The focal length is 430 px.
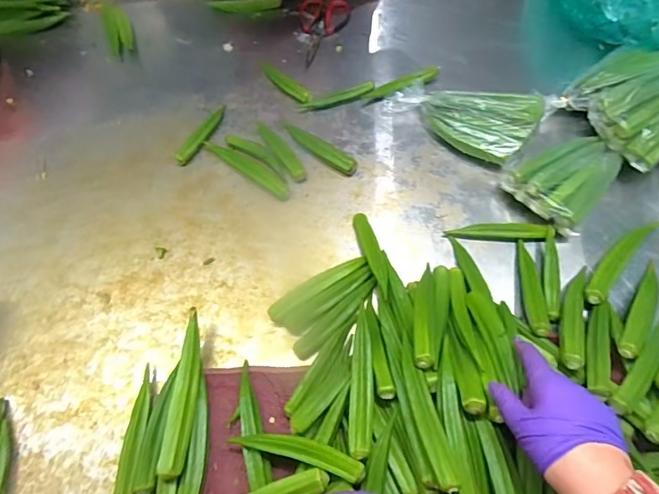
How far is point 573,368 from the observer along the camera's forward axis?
17.25 inches

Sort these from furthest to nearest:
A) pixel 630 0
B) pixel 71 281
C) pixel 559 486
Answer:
pixel 630 0, pixel 71 281, pixel 559 486

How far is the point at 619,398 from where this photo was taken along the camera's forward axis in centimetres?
41.5

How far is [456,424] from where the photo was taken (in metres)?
0.387

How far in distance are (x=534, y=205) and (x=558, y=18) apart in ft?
1.441

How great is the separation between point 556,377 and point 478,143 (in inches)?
14.05

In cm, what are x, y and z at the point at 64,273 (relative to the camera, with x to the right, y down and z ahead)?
(-35.0, 3.5, 57.1)

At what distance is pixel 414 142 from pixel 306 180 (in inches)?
6.90

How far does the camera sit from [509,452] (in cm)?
38.3

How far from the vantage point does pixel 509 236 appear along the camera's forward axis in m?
0.550

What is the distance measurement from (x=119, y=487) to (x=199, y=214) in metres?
0.342

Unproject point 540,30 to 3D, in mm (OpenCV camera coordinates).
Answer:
(392, -402, 805)

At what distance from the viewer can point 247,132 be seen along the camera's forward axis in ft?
2.234

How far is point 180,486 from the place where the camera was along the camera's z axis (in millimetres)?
421

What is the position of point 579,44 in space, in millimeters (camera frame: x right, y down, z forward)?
(431, -349, 748)

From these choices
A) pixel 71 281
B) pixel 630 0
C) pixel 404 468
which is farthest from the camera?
pixel 630 0

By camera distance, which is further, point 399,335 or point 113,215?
point 113,215

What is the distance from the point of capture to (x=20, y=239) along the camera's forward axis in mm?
597

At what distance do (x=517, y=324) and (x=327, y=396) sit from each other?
21.7cm

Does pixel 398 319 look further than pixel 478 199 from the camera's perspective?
No

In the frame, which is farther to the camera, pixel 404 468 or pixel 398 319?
pixel 398 319

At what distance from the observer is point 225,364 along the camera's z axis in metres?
0.505

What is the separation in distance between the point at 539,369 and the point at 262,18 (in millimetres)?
772
